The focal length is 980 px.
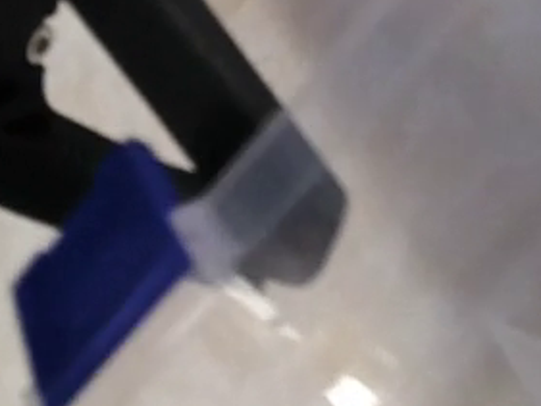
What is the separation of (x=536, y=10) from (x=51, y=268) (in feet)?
0.350

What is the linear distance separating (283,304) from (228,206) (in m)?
0.091

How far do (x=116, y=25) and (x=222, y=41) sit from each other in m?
0.013

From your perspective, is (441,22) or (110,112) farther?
(110,112)

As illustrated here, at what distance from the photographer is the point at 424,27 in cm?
19.7

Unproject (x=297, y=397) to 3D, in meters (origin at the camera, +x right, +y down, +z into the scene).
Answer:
(0.005, 0.037, 0.186)

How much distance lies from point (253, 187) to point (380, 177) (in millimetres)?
84

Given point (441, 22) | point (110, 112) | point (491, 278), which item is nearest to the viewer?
point (491, 278)

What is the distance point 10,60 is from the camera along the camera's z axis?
14.3 cm

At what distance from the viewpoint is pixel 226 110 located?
11.1 cm

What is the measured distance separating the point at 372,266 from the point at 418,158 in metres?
0.022

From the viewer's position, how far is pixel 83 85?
29.5 cm

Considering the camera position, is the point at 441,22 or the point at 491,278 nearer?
the point at 491,278

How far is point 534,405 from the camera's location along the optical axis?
0.492 ft

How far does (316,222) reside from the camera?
11.3cm

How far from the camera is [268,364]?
195 millimetres

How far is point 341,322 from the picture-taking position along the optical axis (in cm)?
18.5

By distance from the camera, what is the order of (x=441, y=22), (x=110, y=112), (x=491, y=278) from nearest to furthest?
1. (x=491, y=278)
2. (x=441, y=22)
3. (x=110, y=112)

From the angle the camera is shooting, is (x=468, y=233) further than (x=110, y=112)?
No

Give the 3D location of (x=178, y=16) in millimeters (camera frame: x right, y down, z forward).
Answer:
(-11, -21, 111)

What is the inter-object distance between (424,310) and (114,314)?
0.270 ft

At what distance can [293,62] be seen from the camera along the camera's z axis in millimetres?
224

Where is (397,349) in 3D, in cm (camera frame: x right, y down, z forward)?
(2.3, 2.6, 17.3)
